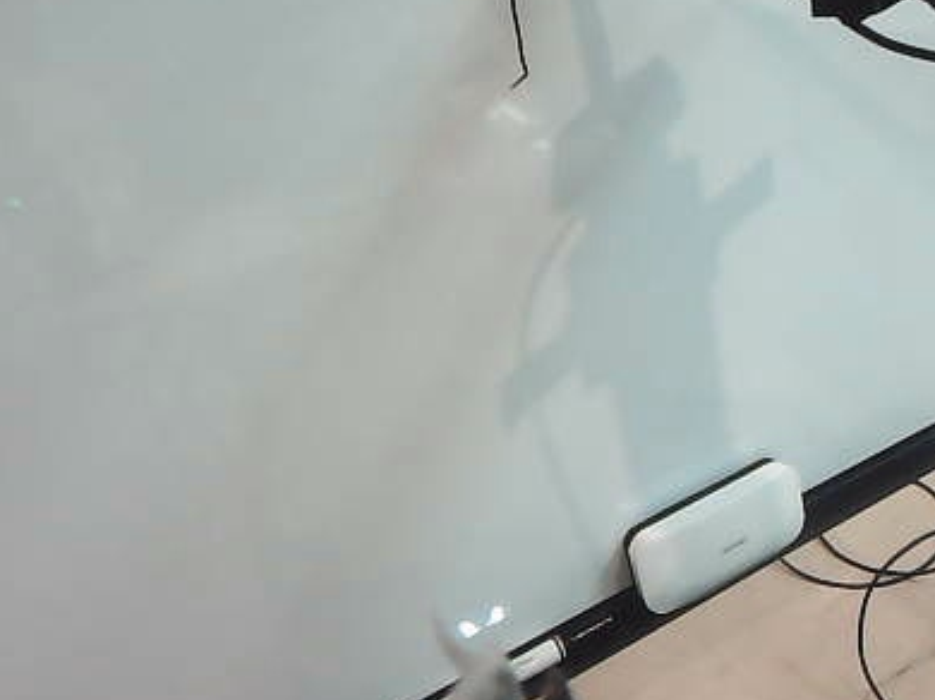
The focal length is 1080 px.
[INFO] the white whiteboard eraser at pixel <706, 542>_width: 6.3 centimetres
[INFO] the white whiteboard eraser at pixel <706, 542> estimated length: 13.3 centimetres
